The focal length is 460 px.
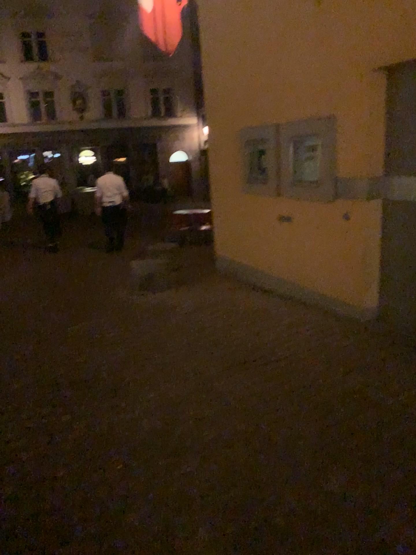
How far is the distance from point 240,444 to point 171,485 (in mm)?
474

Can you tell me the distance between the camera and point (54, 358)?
149 inches

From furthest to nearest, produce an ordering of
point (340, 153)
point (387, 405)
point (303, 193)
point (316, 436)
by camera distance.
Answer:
point (303, 193) > point (340, 153) > point (387, 405) > point (316, 436)

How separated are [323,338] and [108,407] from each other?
184cm

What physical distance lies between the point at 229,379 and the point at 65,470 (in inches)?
51.4

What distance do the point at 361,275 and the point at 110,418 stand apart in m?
2.36

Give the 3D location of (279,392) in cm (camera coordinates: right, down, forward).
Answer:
(48, 80, 303)

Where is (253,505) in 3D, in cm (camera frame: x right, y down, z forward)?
(21, 104, 204)

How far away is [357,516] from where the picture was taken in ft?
6.42

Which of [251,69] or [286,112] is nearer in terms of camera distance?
[286,112]

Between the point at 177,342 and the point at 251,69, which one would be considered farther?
the point at 251,69

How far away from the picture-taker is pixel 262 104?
184 inches

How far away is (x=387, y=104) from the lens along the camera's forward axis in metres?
3.39

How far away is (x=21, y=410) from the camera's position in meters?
2.95

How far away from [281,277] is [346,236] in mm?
988

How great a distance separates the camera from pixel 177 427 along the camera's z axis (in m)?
2.69

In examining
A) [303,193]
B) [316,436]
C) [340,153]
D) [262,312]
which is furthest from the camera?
[262,312]

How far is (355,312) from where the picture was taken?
4043mm

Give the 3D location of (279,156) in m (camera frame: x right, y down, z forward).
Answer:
(0.67, -1.07, 4.27)

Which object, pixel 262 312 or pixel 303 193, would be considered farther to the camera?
pixel 262 312

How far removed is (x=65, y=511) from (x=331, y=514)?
3.82 ft

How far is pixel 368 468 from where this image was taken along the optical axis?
2.24m

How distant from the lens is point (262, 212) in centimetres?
481
